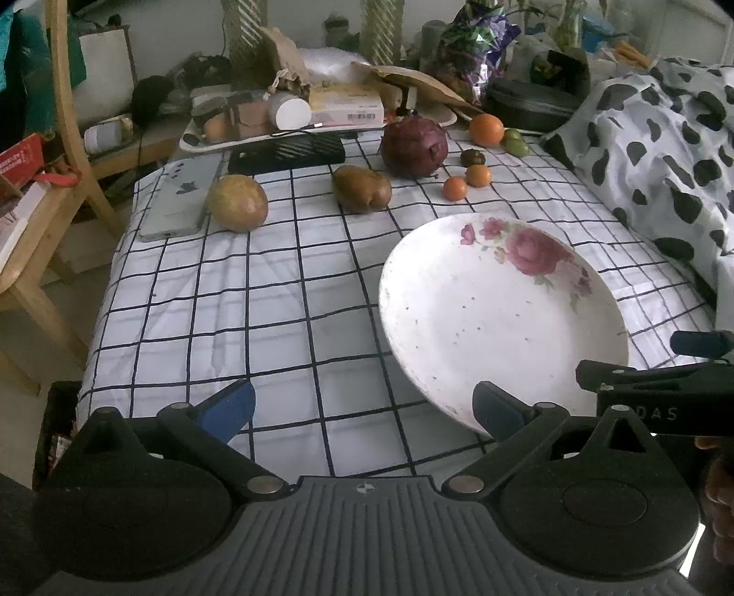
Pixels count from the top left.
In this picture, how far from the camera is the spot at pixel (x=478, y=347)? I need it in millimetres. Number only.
236

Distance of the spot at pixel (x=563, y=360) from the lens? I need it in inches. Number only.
9.0

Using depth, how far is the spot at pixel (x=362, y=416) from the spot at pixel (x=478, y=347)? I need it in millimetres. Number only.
97

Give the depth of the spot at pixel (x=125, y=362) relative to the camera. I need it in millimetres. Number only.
219

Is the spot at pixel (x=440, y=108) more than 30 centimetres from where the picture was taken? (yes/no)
yes

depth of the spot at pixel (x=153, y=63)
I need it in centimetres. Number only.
68.2

